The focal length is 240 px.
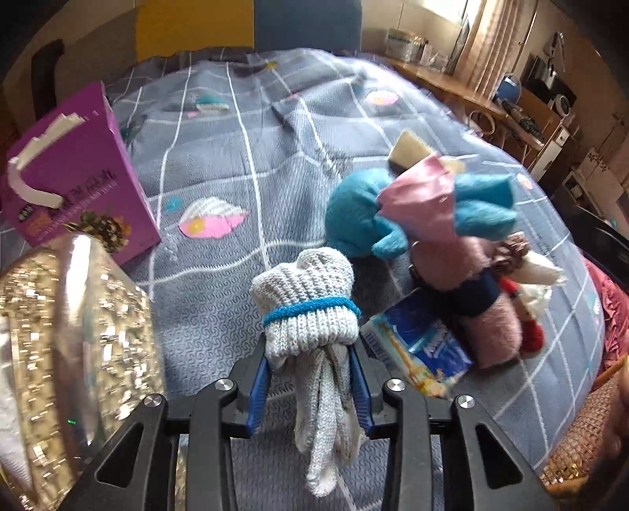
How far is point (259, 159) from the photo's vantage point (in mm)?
254

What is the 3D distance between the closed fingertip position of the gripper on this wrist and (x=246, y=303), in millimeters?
63

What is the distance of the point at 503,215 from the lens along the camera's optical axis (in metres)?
0.110

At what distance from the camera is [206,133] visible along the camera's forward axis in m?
0.290

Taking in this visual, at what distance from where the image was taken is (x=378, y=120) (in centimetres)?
32.4

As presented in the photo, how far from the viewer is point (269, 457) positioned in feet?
0.398

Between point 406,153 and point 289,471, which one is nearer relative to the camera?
point 289,471

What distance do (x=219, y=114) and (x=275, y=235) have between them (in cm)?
30.4

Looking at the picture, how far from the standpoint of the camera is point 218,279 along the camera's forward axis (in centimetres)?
18.0

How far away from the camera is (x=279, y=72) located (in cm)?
39.2

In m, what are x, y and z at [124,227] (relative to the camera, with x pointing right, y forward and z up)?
(-0.145, 0.147, 0.037)

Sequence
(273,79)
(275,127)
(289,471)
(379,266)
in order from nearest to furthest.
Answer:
(289,471), (379,266), (275,127), (273,79)

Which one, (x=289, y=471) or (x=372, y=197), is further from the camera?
(x=372, y=197)

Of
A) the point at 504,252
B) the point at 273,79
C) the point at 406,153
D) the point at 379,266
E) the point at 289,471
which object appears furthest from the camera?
the point at 273,79

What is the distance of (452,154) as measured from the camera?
0.313 m

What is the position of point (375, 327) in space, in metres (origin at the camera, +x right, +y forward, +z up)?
(0.044, 0.153, -0.035)

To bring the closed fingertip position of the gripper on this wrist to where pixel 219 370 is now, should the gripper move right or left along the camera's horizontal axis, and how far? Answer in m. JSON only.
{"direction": "left", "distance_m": 0.060}

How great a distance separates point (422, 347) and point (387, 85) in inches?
19.22

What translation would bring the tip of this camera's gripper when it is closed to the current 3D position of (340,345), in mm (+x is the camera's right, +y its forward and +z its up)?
(14, -33, 5)

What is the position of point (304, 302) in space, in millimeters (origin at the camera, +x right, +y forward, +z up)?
(-2, 100, -12)

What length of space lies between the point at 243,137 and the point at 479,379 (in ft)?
1.248

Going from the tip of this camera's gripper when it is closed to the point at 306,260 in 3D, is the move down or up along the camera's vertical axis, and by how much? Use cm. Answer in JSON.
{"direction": "up", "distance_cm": 4.2}

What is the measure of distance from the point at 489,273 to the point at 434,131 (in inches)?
12.47

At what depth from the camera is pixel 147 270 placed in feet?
0.569

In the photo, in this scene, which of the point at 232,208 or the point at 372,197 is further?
the point at 232,208

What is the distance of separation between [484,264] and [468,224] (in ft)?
0.162
